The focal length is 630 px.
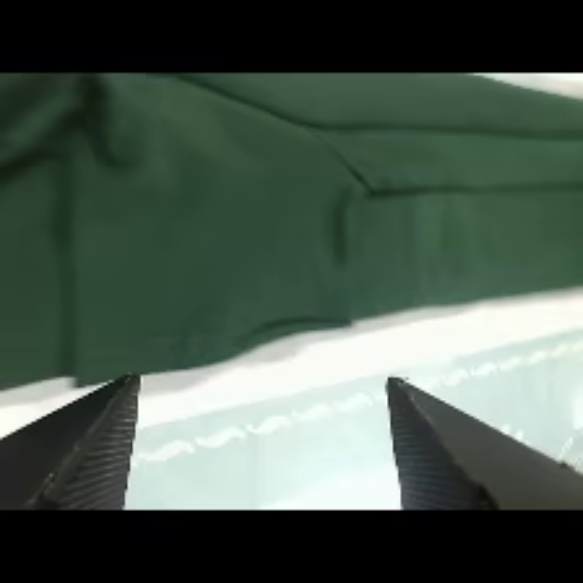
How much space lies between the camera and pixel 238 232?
36.0 cm

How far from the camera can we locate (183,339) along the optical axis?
0.353 m

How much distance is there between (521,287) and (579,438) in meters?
0.197

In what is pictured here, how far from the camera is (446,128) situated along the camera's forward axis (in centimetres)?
43.9

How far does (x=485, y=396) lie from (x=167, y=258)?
1.011ft

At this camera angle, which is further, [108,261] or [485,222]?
[485,222]

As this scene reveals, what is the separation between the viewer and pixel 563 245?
538 mm

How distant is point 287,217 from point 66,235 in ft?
0.432

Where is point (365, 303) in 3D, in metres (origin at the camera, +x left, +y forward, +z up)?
(-0.064, 0.424, -0.001)

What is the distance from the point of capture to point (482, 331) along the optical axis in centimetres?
50.0

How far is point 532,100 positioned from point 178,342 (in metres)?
0.337

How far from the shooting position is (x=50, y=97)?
295 mm

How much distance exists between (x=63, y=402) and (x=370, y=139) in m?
0.246

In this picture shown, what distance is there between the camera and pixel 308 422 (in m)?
0.414

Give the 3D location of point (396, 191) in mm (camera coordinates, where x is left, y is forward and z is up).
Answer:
(-84, 421, 74)

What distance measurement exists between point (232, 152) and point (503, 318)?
0.284 metres

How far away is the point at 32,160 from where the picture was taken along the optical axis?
0.965ft

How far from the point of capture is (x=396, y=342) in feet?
1.470

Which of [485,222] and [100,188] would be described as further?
[485,222]

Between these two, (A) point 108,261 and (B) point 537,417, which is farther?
(B) point 537,417

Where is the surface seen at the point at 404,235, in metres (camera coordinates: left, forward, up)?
(-0.092, 0.432, 0.046)
